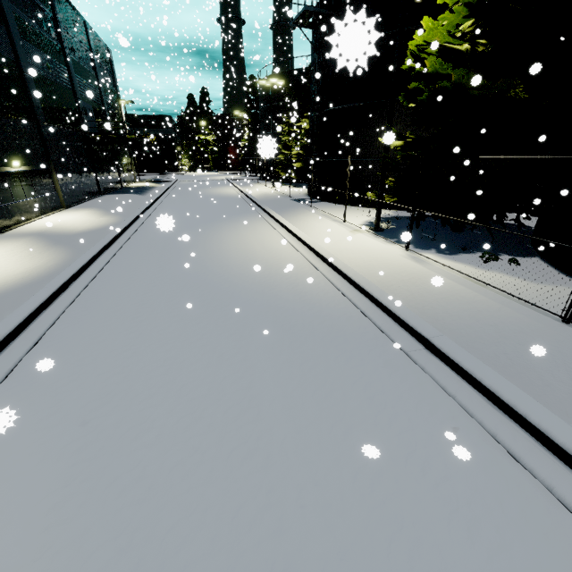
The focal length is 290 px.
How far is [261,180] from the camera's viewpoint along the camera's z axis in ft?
136

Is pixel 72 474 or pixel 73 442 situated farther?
pixel 73 442

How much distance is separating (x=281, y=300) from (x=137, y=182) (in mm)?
41187

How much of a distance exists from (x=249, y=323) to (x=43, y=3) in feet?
96.6

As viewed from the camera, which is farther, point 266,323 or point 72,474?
point 266,323

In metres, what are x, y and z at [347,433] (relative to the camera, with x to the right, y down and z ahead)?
(0.78, 1.87, 3.64)

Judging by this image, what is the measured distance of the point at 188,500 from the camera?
2.92 m

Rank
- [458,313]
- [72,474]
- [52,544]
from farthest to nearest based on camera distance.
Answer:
[458,313]
[72,474]
[52,544]

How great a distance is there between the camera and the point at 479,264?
900 centimetres

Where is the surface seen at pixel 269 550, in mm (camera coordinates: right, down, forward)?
(-147, 2360, 2547)

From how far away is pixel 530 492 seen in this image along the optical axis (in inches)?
117

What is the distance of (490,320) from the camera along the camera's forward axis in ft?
19.4

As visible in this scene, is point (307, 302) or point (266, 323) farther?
point (307, 302)

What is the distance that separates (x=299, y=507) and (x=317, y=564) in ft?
1.53

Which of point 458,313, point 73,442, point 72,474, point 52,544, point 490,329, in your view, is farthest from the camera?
point 458,313

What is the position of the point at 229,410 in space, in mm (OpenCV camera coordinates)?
(-784, 1722, 3949)

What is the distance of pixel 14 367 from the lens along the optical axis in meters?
4.80

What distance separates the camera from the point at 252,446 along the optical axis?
3465 mm

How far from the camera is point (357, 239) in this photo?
39.2 ft

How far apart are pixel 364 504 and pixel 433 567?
68cm

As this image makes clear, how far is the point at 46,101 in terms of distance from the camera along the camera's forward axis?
18.8 m

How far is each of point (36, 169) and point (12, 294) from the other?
13381 millimetres

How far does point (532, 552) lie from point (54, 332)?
774 centimetres
